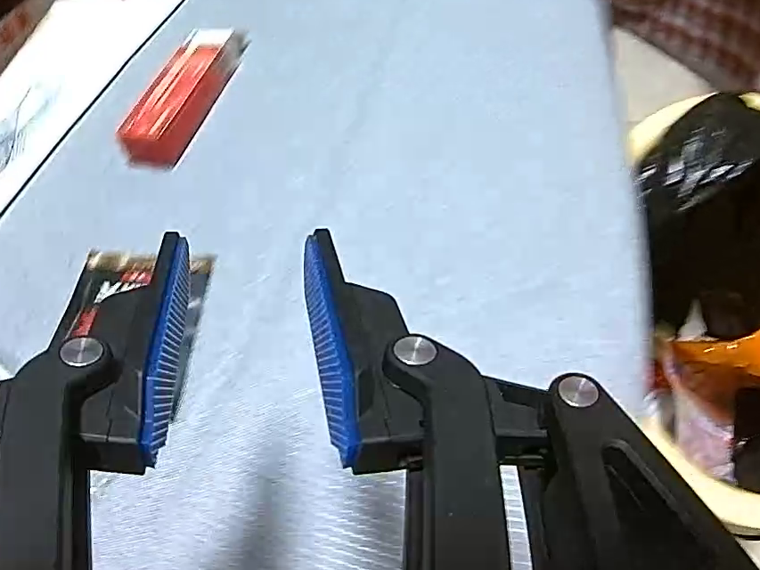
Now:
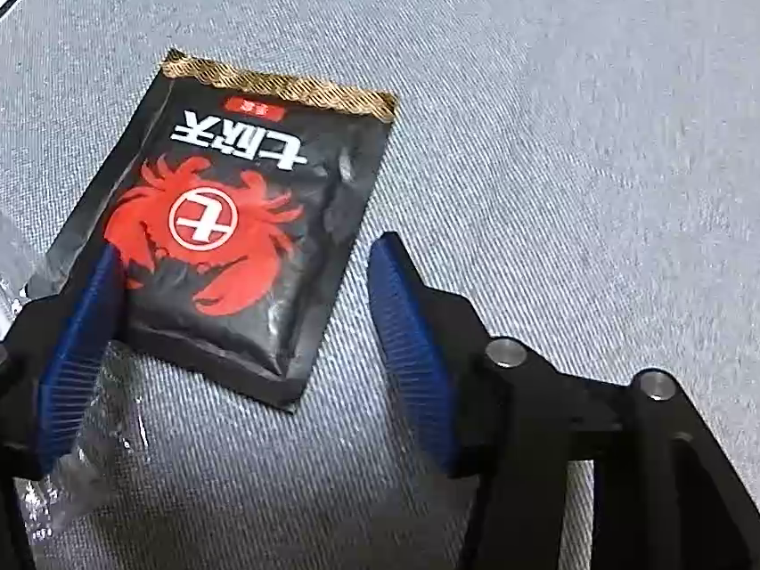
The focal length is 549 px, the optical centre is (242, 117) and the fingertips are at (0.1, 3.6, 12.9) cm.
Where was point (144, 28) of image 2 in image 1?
[81, 230]
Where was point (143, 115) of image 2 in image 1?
[79, 290]
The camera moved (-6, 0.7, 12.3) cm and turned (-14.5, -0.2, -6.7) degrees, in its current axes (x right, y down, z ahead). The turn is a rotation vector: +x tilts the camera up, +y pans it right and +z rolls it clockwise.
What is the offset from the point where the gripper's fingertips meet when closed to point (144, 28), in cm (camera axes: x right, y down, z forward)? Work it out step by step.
Same point in image 1: (81, 230)
Lens distortion: too large to triangulate
Estimated depth ≈ 19.1 cm
Right of the camera = (x - centre x) · depth / focal length = (144 - 242) · 19.1 / 549 = -3.4 cm
Down from the camera = (y - centre y) · depth / focal length = (28 - 117) · 19.1 / 549 = -3.1 cm
Offset = (right, down, depth) - fingertips = (-3.4, -3.1, 19.1) - (0.1, 3.6, 12.9) = (-3.5, -6.7, 6.2) cm
Between the fingers? no
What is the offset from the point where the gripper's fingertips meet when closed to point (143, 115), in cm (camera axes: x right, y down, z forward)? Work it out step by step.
Same point in image 1: (79, 290)
Lens distortion: too large to triangulate
Estimated depth ≈ 16.3 cm
Right of the camera = (x - centre x) · depth / focal length = (143 - 242) · 16.3 / 549 = -2.9 cm
Down from the camera = (y - centre y) · depth / focal length = (115 - 117) · 16.3 / 549 = -0.1 cm
Offset = (right, down, depth) - fingertips = (-2.9, -0.1, 16.3) - (0.1, 3.6, 12.9) = (-3.0, -3.7, 3.4) cm
Between the fingers? no
